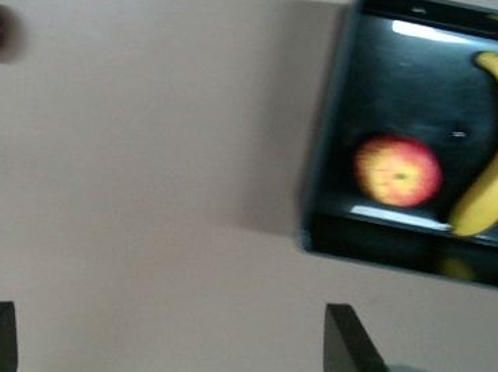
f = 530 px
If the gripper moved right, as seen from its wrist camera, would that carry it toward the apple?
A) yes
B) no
A) yes
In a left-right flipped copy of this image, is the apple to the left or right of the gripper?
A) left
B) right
A) left
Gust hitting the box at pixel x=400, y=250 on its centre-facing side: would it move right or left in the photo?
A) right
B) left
A) right
